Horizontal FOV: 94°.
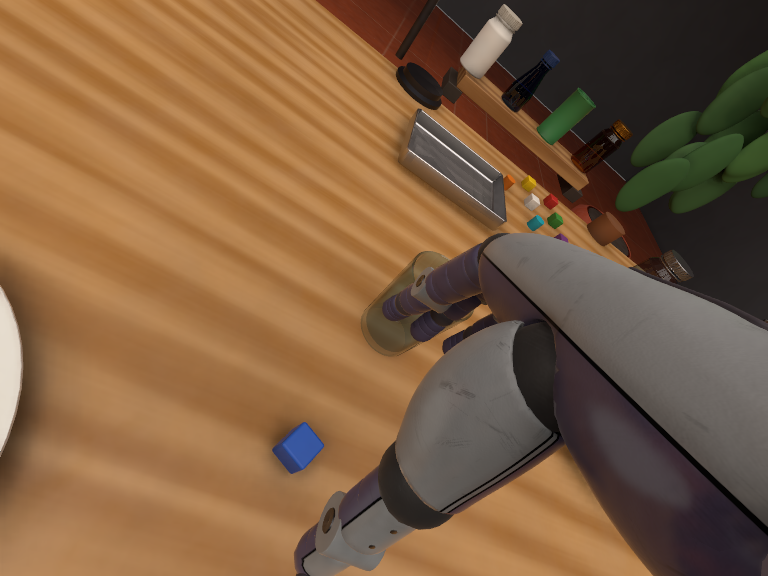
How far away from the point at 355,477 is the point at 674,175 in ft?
6.441

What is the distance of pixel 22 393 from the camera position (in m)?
0.191

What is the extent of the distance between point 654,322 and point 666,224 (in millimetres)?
6067

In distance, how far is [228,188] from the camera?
0.335m

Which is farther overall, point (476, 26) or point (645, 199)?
point (476, 26)

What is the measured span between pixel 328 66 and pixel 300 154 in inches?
9.52

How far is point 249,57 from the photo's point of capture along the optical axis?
45.9 centimetres

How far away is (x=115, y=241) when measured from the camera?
25.6 cm

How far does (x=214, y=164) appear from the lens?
0.340 metres

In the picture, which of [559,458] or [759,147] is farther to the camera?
[759,147]

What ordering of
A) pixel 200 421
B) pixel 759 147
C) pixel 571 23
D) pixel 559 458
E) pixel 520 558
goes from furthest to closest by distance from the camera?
1. pixel 571 23
2. pixel 759 147
3. pixel 559 458
4. pixel 520 558
5. pixel 200 421

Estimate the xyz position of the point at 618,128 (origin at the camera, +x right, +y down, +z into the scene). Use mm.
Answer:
(526, -358, 809)

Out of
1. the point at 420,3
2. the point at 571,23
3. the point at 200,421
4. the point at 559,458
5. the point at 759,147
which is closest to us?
the point at 200,421

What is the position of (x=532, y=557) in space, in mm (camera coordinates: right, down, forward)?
(130, 237, 317)

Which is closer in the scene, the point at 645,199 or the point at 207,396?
the point at 207,396

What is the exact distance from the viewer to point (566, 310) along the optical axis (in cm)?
7.5

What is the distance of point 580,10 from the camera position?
14.516 ft

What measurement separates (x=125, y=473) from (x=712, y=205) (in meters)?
5.990

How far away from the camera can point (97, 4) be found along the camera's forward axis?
0.360 meters

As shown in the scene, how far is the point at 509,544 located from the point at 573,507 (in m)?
0.111

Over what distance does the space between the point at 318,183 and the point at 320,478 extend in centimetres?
29.9

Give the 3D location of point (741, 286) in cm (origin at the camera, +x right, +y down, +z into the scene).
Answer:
(367.7, -1.5, 370.6)

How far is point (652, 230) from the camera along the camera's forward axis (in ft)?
16.151
